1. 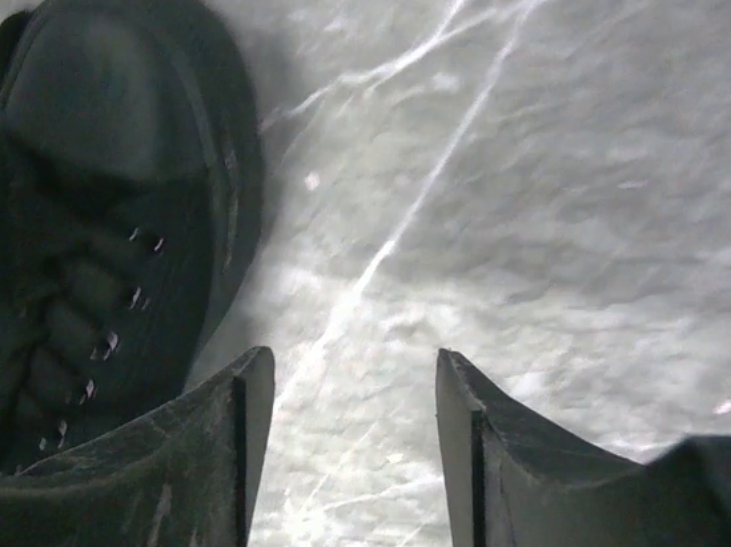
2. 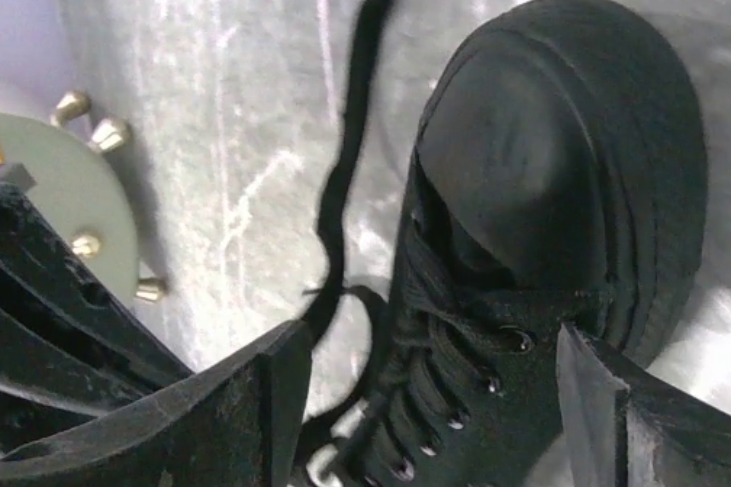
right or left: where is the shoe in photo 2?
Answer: right
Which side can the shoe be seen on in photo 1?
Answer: left
